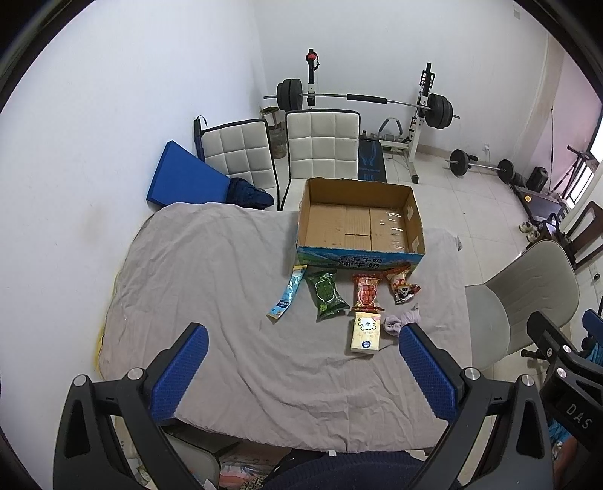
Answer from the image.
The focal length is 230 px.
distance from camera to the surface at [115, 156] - 0.547 metres
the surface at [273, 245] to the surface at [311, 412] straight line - 0.463 metres
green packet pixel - [325, 296]
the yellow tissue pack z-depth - 0.483 metres
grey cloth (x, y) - [211, 287]
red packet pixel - [366, 293]
